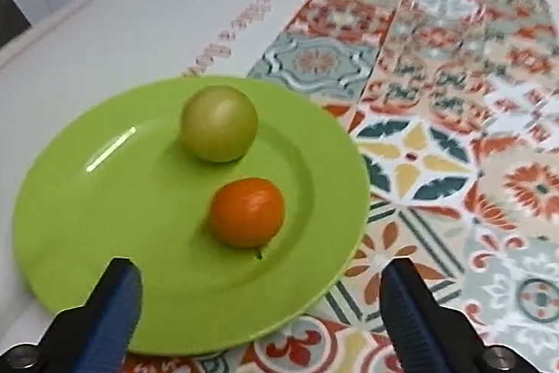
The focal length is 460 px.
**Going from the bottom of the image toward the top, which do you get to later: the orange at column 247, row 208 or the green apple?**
the green apple

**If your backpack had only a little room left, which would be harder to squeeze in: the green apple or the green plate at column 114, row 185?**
the green plate

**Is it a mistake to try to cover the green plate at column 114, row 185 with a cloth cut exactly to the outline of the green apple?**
yes

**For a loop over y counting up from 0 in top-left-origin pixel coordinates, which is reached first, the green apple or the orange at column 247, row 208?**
the green apple

